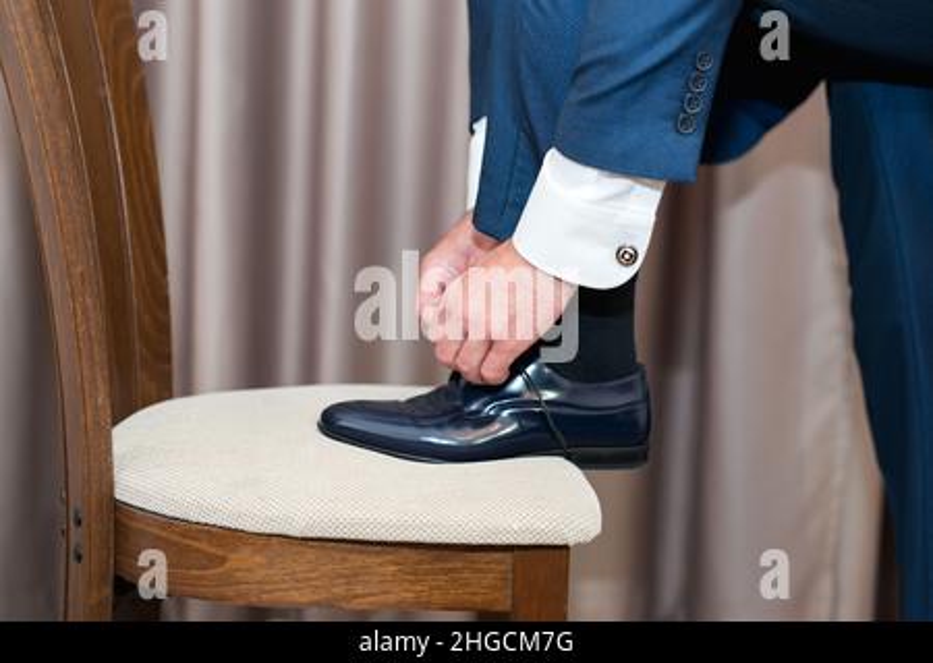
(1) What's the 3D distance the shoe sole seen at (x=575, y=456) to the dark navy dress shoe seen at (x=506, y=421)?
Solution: Around 0.3 feet
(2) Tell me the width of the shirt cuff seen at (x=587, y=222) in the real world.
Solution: Around 0.4 feet
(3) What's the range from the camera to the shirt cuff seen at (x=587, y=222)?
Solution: Around 5.2 feet
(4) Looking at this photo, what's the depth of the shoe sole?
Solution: Around 5.7 feet
